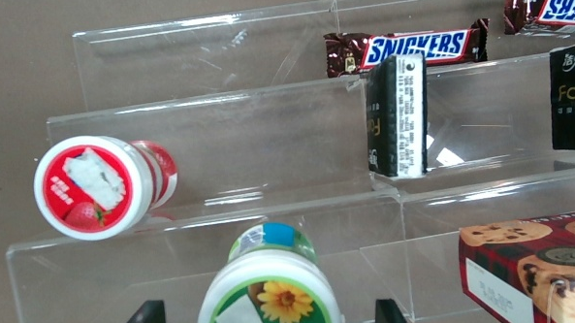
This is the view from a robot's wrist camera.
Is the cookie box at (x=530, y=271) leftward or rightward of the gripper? Right, as far as I can tell.
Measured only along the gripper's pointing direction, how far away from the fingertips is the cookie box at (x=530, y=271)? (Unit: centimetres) Looks like 0.5 cm.
